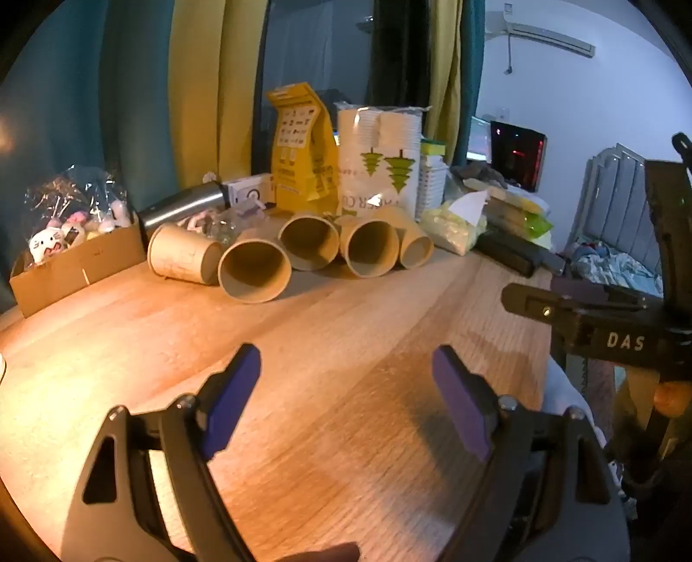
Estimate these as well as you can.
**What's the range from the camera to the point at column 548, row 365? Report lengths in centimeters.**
20.3 centimeters

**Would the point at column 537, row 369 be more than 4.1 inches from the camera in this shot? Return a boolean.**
true

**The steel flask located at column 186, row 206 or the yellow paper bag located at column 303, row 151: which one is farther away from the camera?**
the yellow paper bag

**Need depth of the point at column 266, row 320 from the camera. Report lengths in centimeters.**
24.9 centimeters

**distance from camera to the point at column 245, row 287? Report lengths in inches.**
11.3 inches

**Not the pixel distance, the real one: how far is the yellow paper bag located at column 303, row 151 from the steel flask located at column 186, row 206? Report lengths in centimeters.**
22.2 centimeters

